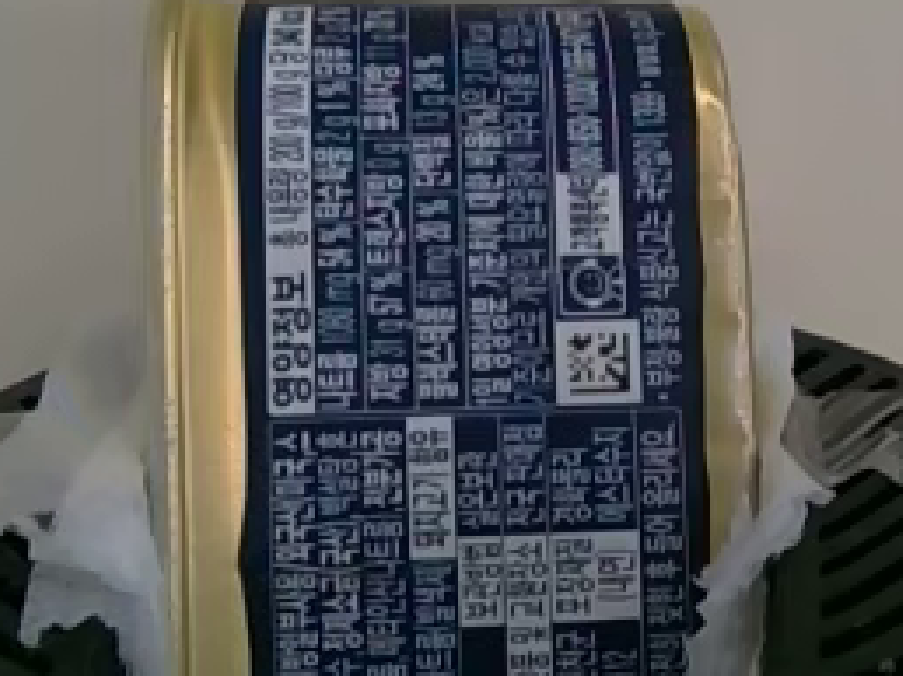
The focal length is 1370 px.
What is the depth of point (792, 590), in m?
0.10
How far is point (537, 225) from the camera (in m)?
0.10
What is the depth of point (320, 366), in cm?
10.1
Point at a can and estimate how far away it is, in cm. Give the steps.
Pixel: (456, 457)
Opposite edges: (162, 534), (729, 525)
Span in the image = sqrt((729 - 162)**2 + (534 - 525)**2) = 567 px
Actual span ~ 4.2 cm
Depth = focal length * actual span / span in the image = 1370 * 4.2 / 567 = 10.1 cm
